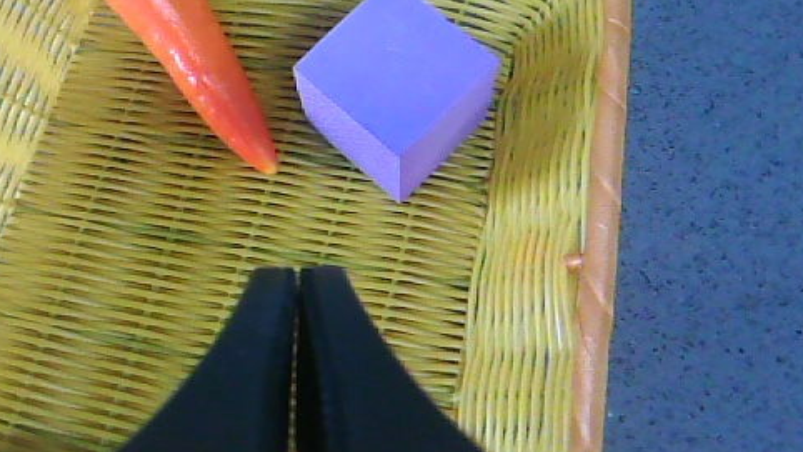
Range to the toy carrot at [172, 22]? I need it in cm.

36.6 cm.

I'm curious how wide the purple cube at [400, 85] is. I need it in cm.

7.7 cm.

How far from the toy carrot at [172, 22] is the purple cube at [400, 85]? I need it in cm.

10.9 cm.

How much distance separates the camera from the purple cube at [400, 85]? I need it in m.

0.328 m.

